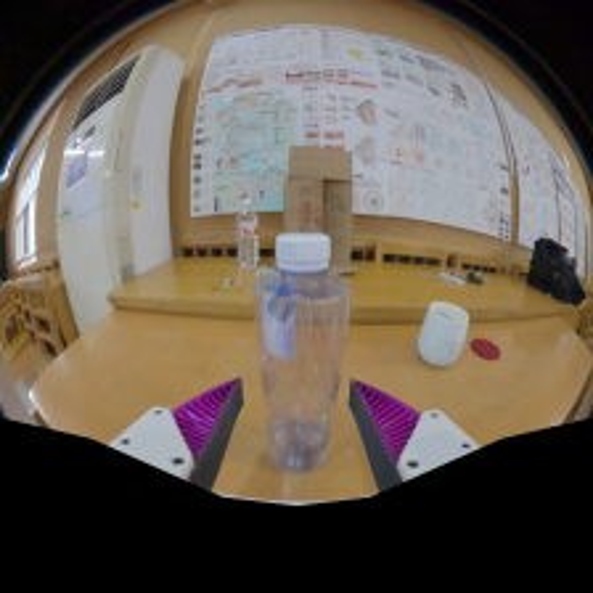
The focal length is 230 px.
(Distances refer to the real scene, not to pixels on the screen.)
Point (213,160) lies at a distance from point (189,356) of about 829 mm.
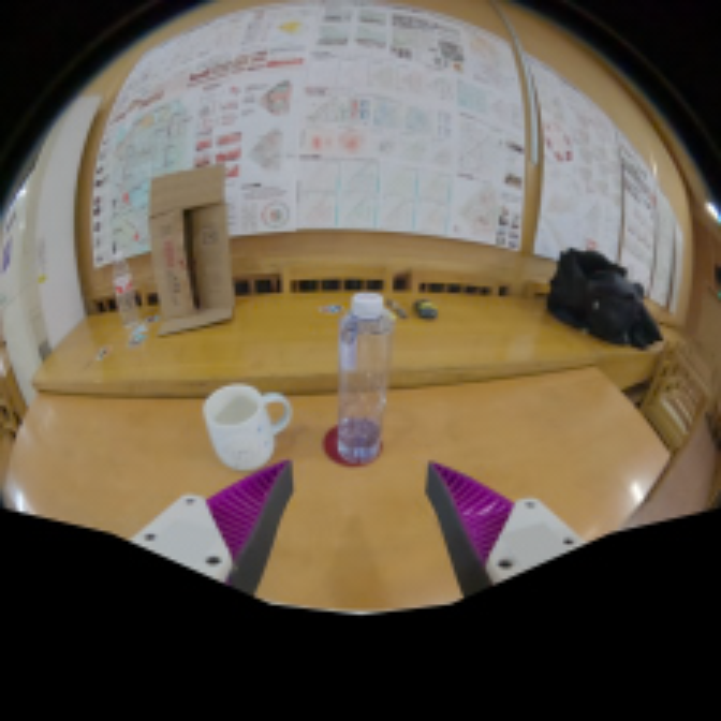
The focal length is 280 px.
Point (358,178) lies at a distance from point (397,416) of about 696 mm.
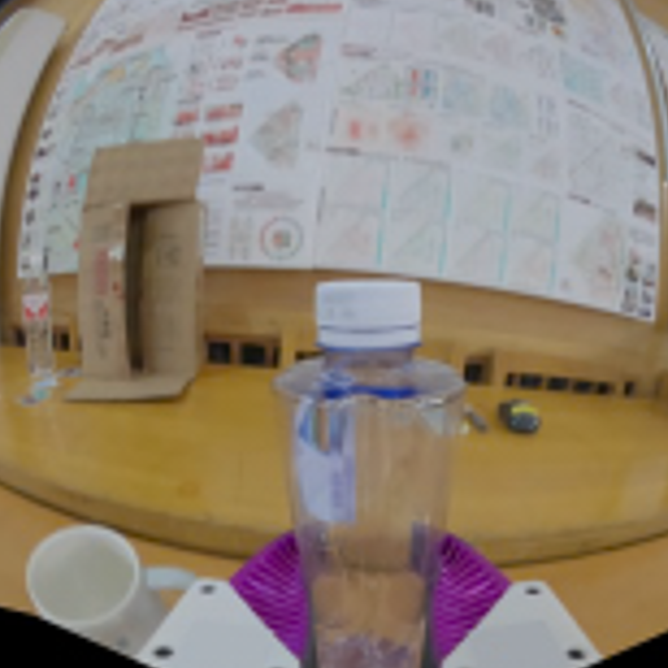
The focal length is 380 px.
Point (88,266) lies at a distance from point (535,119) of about 910 mm.
